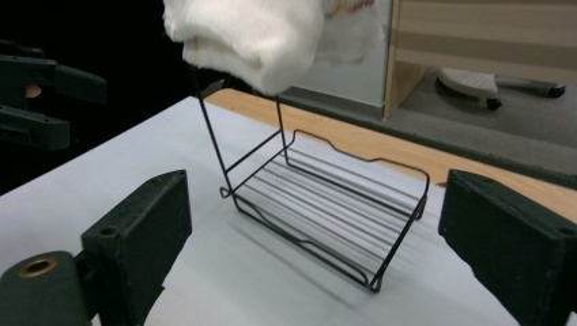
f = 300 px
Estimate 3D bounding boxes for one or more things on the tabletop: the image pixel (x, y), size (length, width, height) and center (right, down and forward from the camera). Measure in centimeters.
1. black wire rack: [355, 223], [30.3, 17.2, 3.2], [2.0, 2.0, 39.6] cm

